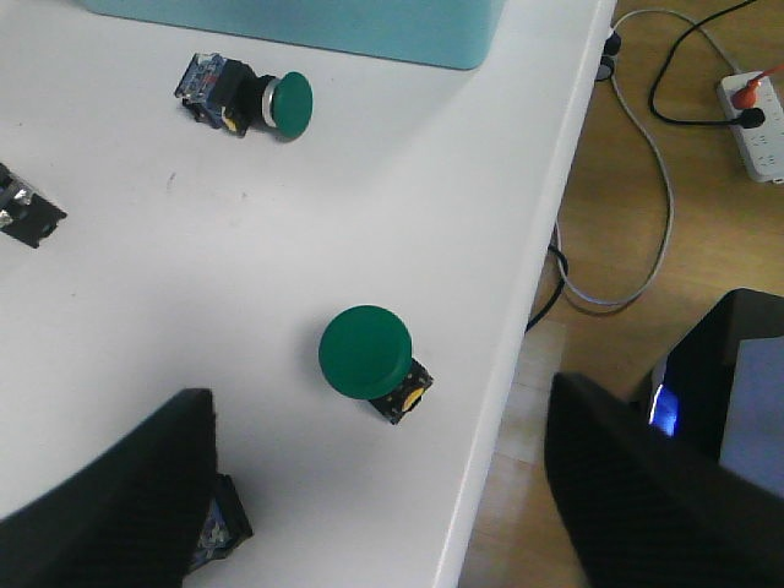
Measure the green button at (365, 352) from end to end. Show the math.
Physical size ~ 3.7 cm
Endpoints: (365, 305), (365, 398)
Size in pixels = 398 - 305 = 93 px
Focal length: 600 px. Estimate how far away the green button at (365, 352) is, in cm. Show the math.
Depth = focal length * physical size / size in pixels = 600 * 3.7 / 93 = 23.9 cm
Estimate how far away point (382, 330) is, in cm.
24.0
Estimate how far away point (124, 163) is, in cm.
39.0
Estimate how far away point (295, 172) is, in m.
0.364
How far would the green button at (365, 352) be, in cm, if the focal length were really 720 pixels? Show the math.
Depth = focal length * physical size / size in pixels = 720 * 3.7 / 93 = 28.6 cm
